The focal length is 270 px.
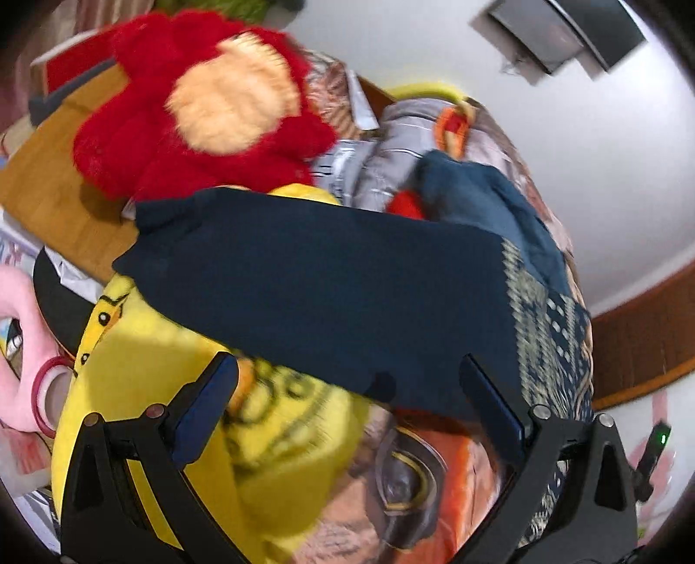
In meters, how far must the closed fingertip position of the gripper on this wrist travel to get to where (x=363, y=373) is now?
0.02

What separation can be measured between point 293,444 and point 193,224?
154 mm

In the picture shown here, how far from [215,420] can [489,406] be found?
0.10 meters

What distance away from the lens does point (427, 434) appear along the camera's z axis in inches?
7.75

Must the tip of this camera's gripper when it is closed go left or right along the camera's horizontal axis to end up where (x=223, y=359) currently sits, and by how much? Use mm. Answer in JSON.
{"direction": "left", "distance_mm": 48}

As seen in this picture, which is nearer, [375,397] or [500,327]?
[375,397]

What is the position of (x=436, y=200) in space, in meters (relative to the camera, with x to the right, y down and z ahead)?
(0.090, -0.080, 0.252)

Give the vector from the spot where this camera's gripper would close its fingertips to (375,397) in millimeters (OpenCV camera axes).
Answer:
(15, 30, 4)

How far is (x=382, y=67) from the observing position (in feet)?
3.10

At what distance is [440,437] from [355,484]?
0.11m

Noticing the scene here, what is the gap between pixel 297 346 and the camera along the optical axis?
13.6cm

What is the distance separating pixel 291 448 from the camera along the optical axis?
103mm

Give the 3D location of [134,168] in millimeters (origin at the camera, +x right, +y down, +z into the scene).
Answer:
(-162, -84, 140)

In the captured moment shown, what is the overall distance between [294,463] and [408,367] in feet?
0.28

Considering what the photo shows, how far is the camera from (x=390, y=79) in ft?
3.25

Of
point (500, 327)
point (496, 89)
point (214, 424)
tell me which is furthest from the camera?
point (496, 89)

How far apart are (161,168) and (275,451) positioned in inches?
8.04

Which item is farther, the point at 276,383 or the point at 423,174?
the point at 423,174

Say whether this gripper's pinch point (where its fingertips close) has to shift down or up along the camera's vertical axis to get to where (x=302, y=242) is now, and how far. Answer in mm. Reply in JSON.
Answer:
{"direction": "up", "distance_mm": 59}

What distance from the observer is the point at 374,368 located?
0.476 ft

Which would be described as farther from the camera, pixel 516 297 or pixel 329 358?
pixel 516 297

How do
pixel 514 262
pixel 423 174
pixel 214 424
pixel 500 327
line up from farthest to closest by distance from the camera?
pixel 423 174, pixel 514 262, pixel 500 327, pixel 214 424

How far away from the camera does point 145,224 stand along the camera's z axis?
0.498 ft

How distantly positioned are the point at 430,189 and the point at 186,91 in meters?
0.25

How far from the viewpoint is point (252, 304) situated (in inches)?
5.53

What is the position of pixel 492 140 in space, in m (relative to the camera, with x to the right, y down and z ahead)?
(0.261, -0.250, 0.381)

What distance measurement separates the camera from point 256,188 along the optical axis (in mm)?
227
